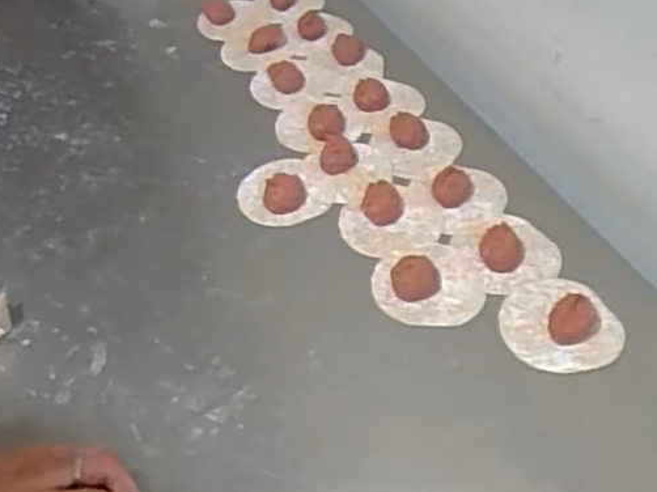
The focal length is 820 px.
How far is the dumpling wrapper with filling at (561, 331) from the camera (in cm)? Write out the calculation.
Endpoints: (498, 327), (623, 327)
Real span ≈ 9.1 cm
Apparent span = 623 − 498 = 125 px
Distance from the camera = focal length × real span ÷ apparent span = 820 × 9.1 ÷ 125 = 59.7 cm
